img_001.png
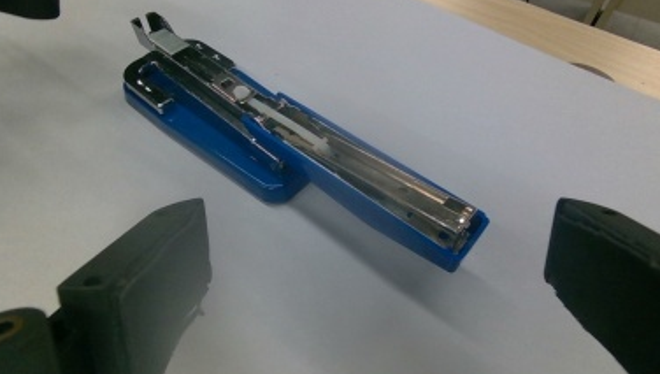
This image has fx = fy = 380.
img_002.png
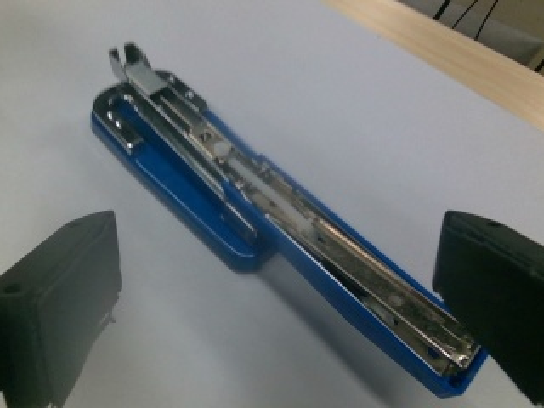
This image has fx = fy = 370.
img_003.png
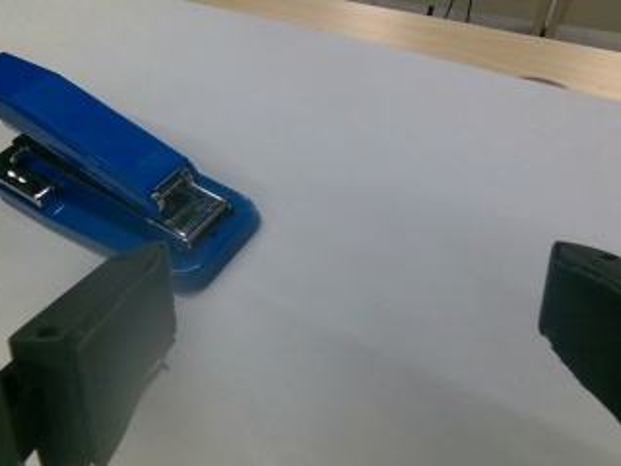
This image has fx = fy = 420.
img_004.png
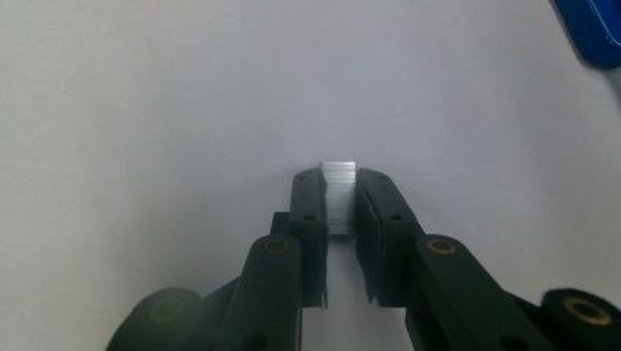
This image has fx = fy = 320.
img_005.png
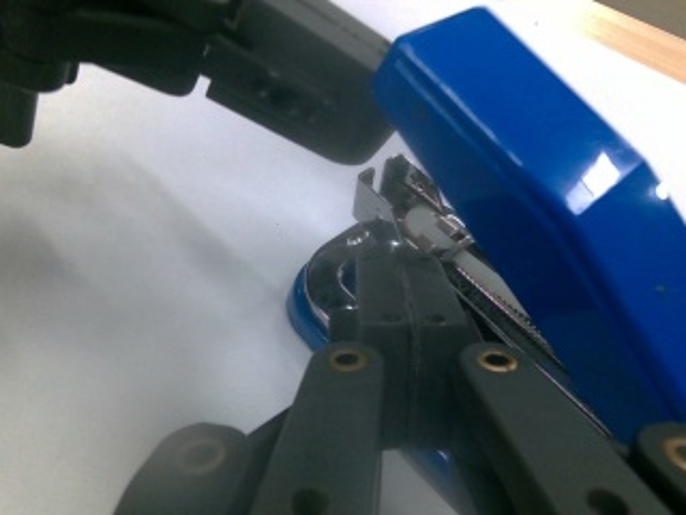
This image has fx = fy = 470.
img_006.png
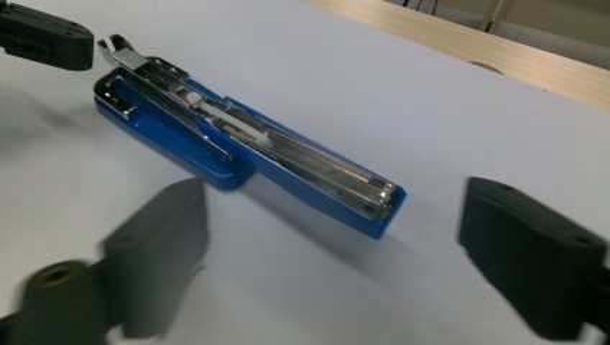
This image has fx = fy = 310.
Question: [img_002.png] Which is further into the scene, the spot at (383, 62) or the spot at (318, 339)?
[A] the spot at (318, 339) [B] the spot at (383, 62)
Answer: [B] the spot at (383, 62)

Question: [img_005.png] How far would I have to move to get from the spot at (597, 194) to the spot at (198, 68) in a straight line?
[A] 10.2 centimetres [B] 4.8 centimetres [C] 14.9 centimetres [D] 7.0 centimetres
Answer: [D] 7.0 centimetres

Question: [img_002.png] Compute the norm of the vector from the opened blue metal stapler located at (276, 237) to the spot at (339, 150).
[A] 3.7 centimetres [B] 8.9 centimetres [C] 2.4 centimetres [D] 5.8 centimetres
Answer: [B] 8.9 centimetres

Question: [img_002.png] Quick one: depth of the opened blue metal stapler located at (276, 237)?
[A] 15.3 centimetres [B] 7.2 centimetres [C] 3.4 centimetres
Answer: [A] 15.3 centimetres

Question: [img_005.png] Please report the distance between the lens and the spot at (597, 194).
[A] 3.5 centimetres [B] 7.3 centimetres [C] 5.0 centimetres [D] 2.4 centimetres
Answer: [B] 7.3 centimetres

